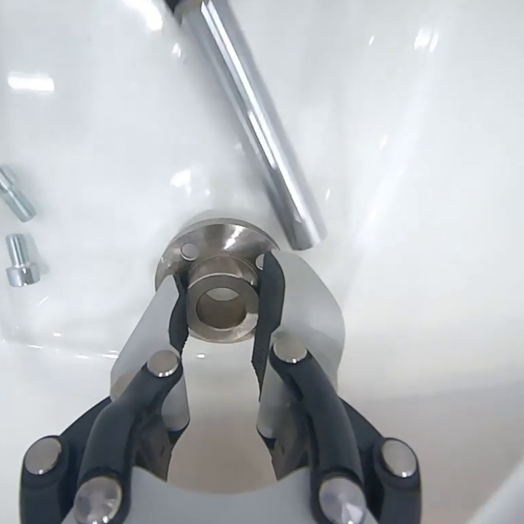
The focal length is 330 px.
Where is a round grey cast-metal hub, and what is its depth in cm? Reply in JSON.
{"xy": [219, 252], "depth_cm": 12.6}
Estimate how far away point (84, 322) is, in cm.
16.5
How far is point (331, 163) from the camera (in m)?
0.13
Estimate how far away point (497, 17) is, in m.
0.11
